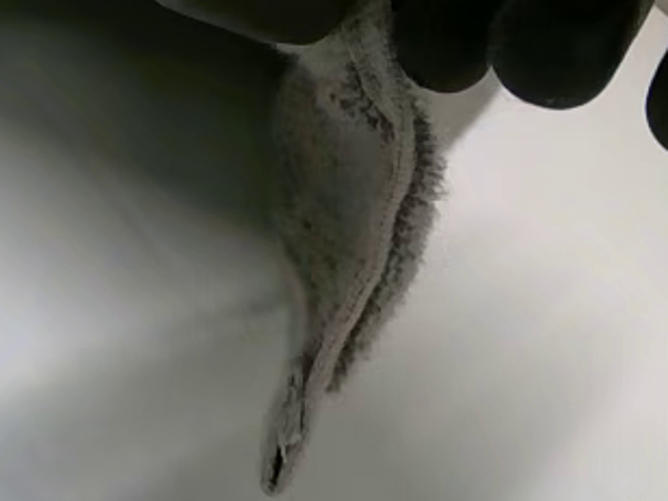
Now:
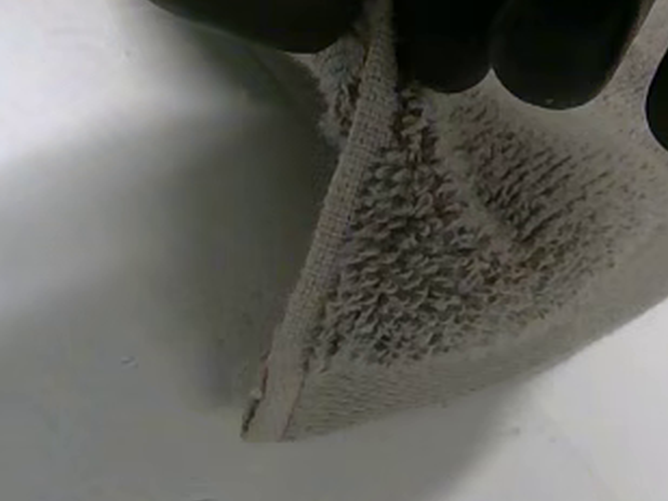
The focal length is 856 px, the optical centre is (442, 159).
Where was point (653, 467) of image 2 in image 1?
out of view
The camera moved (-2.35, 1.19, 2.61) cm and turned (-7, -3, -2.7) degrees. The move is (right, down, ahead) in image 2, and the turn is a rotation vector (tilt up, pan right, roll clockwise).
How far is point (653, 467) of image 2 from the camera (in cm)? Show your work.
Same point in image 1: out of view, so can't triangulate
Estimated depth ≈ 17.8 cm
